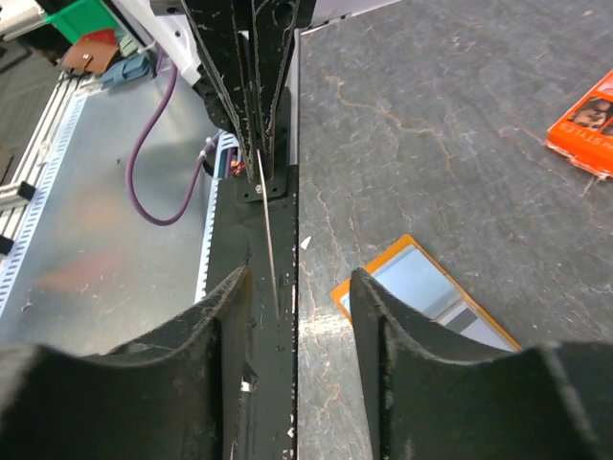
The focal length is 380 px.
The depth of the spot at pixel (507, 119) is forty-two centimetres.
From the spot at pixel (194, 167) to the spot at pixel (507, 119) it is forty-two centimetres.
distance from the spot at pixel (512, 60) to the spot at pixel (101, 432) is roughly fifty-five centimetres
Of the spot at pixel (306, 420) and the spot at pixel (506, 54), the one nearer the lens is the spot at pixel (306, 420).
